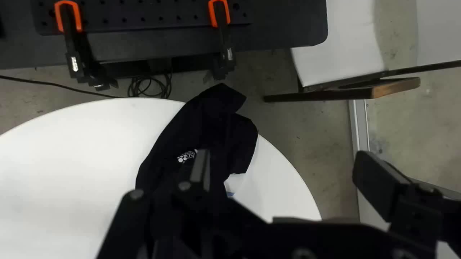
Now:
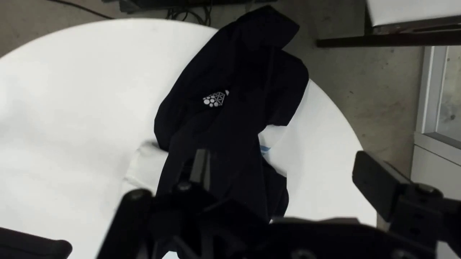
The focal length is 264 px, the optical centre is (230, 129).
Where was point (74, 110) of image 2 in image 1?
[62, 178]
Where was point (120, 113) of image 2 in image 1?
[104, 176]
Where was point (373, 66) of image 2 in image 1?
[311, 114]
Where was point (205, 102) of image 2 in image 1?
[179, 160]
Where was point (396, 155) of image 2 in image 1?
[343, 188]
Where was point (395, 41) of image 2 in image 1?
[321, 97]
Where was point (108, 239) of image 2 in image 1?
on the gripper
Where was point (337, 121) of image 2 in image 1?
[283, 165]
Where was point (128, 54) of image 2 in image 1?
[112, 126]
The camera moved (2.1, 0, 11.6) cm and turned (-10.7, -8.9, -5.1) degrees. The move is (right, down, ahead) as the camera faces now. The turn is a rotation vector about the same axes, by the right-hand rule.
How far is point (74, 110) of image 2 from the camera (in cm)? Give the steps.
Match in image 1: (62, 178)
Lens distortion: small
Corrected for the turn = (62, 178) rotated by (10.7, 8.9, 5.1) degrees = (115, 114)
Parallax in x = 115 − 74 = 41 px
Pixels from centre = 115 − 230 = -115 px
Depth = (focal length × move right − pixels from centre × move ahead) / parallax = (264 × 2.1 − (-115) × 11.6) / 41 = (554.4 − (-1334)) / 41 = 1888.4 / 41 = 46.1 cm
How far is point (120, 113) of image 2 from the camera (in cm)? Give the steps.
Match in image 1: (104, 176)
Lens distortion: small
Corrected for the turn = (104, 176) rotated by (10.7, 8.9, 5.1) degrees = (151, 116)
Parallax in x = 151 − 120 = 31 px
Pixels from centre = 151 − 230 = -79 px
Depth = (focal length × move right − pixels from centre × move ahead) / parallax = (264 × 2.1 − (-79) × 11.6) / 31 = (554.4 − (-916.4)) / 31 = 1470.8 / 31 = 47.4 cm
